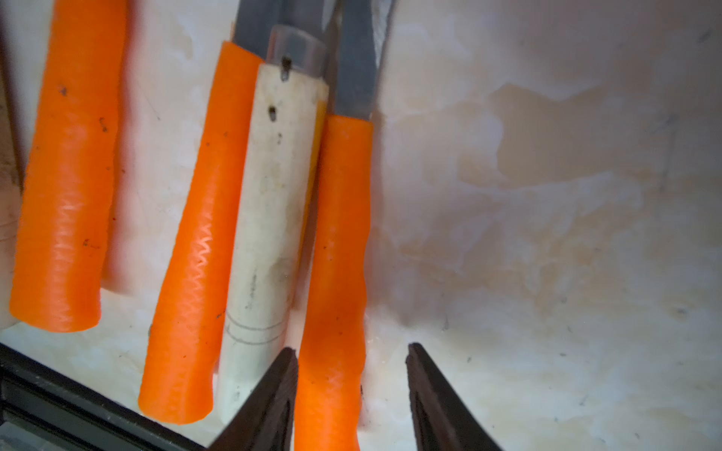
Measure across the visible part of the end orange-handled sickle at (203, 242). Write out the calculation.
True span ≈ 14.0 cm
Edges: (172, 422), (238, 46)
Apparent span = √((238 − 172)² + (422 − 46)²) = 382 px
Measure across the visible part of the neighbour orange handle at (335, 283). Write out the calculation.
True span ≈ 2.0 cm
Edges: (310, 282), (365, 286)
Apparent span = √((365 − 310)² + (286 − 282)²) = 55 px
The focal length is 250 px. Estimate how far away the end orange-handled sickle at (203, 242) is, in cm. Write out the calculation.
Distance from the camera = focal length × true span / apparent span = 250 × 14.0 / 382 = 9.2 cm
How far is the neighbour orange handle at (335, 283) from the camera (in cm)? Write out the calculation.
Distance from the camera = focal length × true span / apparent span = 250 × 2.0 / 55 = 9.1 cm
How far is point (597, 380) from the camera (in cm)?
10.2
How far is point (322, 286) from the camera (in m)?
0.090
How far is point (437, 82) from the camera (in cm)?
7.9
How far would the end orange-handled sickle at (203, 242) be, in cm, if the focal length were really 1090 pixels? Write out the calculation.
Distance from the camera = focal length × true span / apparent span = 1090 × 14.0 / 382 = 39.9 cm
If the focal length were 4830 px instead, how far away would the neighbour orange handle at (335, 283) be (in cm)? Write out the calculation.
Distance from the camera = focal length × true span / apparent span = 4830 × 2.0 / 55 = 175.6 cm
